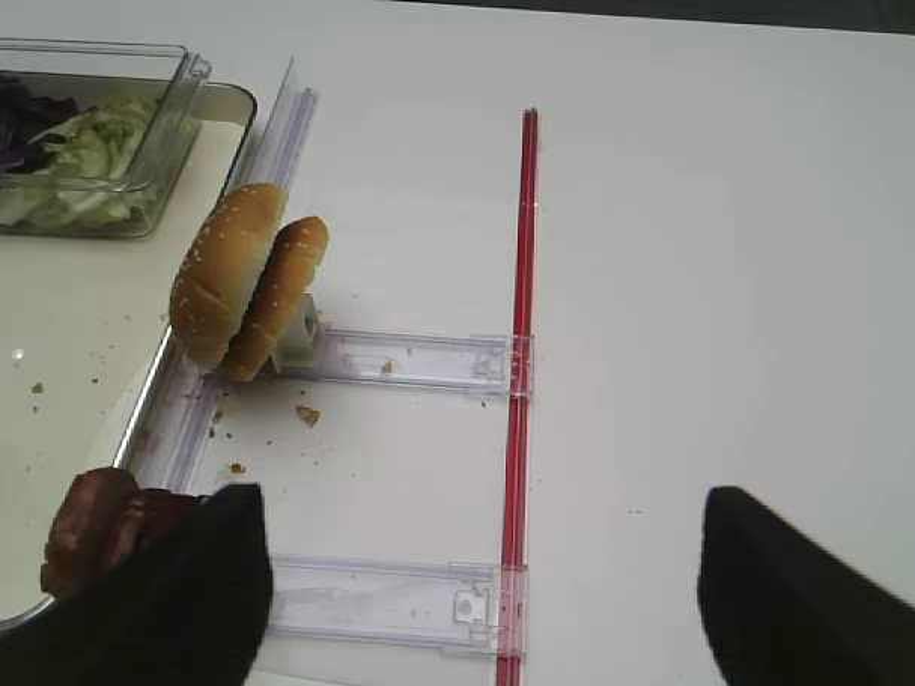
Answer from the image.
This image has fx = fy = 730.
remaining stroke from the jaw tips to the meat patties near [100, 528] (cm)	13.0
sideways offset of the meat patties near [100, 528] from fingertips (cm)	14.1 to the left
